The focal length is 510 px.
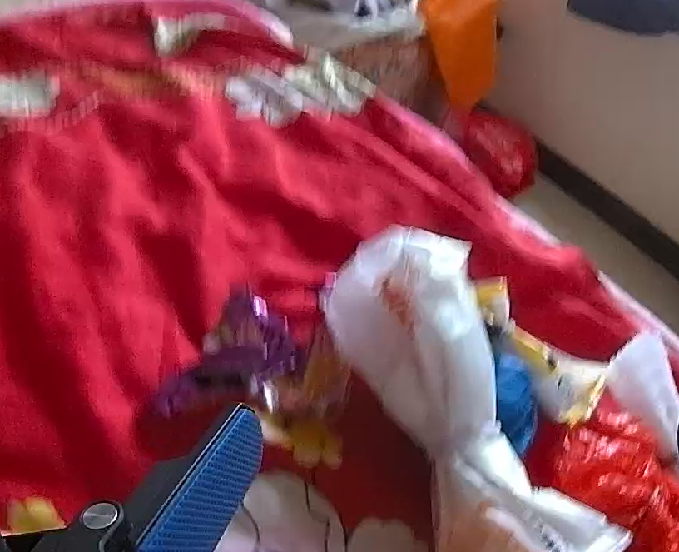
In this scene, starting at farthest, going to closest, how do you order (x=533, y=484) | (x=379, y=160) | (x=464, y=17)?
(x=464, y=17)
(x=379, y=160)
(x=533, y=484)

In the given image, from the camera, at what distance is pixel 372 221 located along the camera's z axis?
324mm

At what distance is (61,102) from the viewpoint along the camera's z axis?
368mm

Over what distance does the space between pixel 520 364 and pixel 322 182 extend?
18.3 cm

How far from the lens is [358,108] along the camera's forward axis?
1.498 feet

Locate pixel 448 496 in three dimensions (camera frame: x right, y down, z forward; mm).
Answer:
(38, 84, 178)

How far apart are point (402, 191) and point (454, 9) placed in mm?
1158

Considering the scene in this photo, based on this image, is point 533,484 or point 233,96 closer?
point 533,484

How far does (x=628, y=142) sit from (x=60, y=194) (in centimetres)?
149.7

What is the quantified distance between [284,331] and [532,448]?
0.128 metres

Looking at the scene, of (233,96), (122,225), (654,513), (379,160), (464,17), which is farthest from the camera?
(464,17)

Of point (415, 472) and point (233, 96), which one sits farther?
point (233, 96)

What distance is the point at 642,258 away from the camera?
137.4 cm

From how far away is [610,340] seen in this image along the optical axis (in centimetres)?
29.9

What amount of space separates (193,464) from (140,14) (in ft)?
1.945

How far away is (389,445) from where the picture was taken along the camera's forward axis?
0.728 feet

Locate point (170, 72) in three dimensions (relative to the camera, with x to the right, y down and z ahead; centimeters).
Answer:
(-16.5, -18.3, 43.5)

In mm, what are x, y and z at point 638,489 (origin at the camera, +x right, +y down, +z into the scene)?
(124, 95, 180)

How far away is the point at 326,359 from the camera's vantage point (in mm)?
238

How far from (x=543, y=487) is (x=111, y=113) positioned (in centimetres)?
39.5

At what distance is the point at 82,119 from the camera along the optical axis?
1.174 feet

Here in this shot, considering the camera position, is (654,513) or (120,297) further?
(120,297)

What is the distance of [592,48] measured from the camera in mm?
1284
